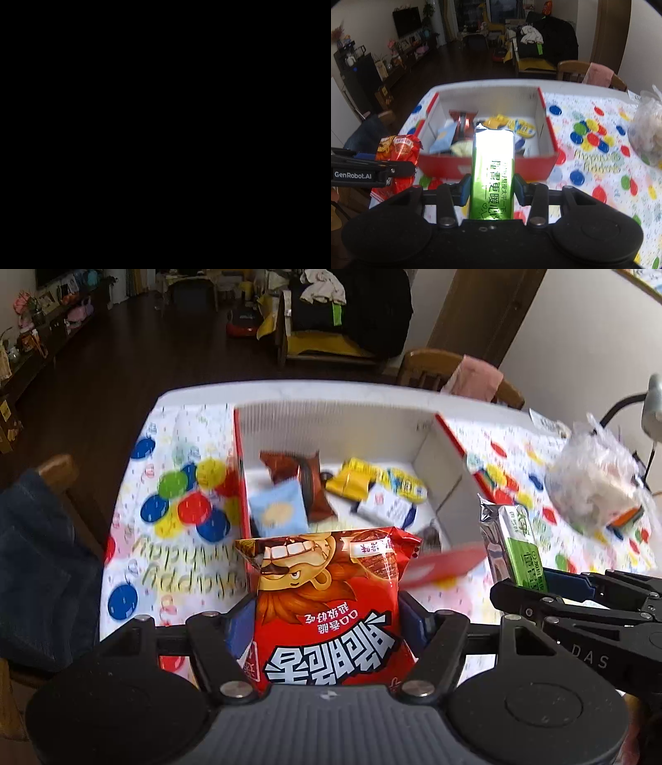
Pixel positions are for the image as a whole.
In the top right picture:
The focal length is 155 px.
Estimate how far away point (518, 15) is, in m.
3.364
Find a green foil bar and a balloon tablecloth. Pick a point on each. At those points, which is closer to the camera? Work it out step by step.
Green foil bar: at (492, 171), depth ≈ 14.0 cm
Balloon tablecloth: at (600, 145), depth ≈ 36.6 cm
Depths: 14.0 < 36.6
Closer to the camera: green foil bar
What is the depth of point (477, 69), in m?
2.328
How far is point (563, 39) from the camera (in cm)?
146.6
